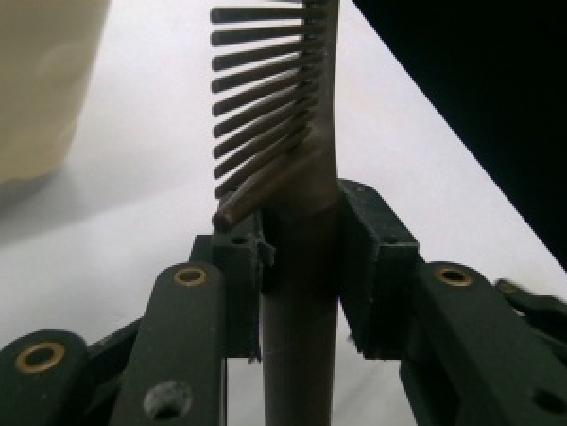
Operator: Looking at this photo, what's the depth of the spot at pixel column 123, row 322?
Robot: around 18.5 centimeters
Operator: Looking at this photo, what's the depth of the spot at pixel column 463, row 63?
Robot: around 98.8 centimeters
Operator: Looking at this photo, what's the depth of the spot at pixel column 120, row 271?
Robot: around 19.4 centimeters
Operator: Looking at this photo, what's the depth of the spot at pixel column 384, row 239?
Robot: around 8.0 centimeters
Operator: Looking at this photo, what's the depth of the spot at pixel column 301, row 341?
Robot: around 10.1 centimeters
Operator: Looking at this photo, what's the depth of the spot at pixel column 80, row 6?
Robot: around 11.4 centimeters
